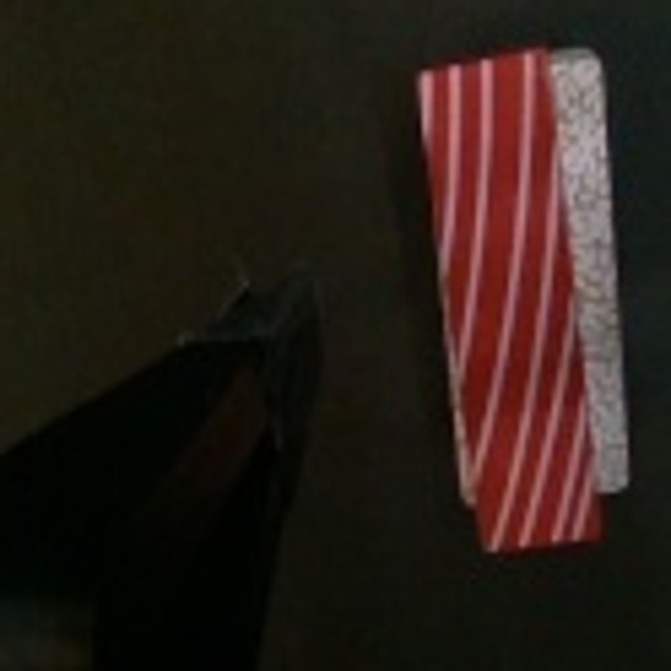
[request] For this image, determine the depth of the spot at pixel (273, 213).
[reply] Approximately 21.3 centimetres.
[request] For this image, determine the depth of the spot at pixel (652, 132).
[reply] Approximately 19.0 centimetres.
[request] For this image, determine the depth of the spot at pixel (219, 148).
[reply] Approximately 21.2 centimetres.
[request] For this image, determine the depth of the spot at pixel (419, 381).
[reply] Approximately 21.4 centimetres.
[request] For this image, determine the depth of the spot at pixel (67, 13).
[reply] Approximately 21.3 centimetres.
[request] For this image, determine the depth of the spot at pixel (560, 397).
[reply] Approximately 15.8 centimetres.
